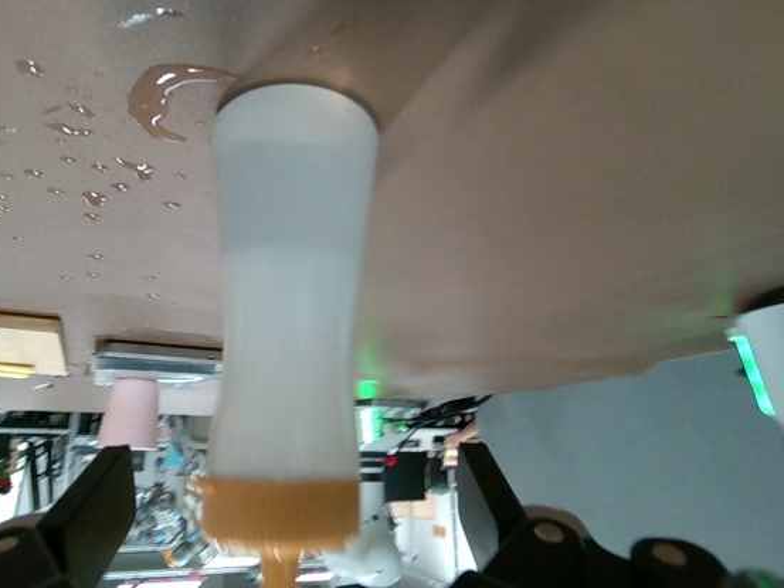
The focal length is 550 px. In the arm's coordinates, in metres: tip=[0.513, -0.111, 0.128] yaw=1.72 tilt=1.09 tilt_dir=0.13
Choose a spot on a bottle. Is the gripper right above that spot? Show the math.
Bottle: pixel (288, 332)
Where the gripper would land: (313, 88)
Gap right in the picture ≈ -0.006 m
Gap up in the picture ≈ -0.013 m
Picture right, in the arm's axes = (cos(yaw), sin(yaw)) = (cos(1.72), sin(1.72)) = (-0.149, 0.989)
Picture up, in the arm's axes = (-sin(yaw), cos(yaw)) = (-0.989, -0.149)
Move = gap right * picture right + gap up * picture up = -0.006 * (-0.149, 0.989) + (-0.013) * (-0.989, -0.149) = (0.014, -0.004) m
Target = tip + move = (0.513, -0.111) + (0.014, -0.004) = (0.527, -0.115) m
Distance to move = sqrt(0.014^2 + (-0.004)^2) = 0.015 m
Lined up (within 0.02 m)? 0.015 < 0.02, so yes
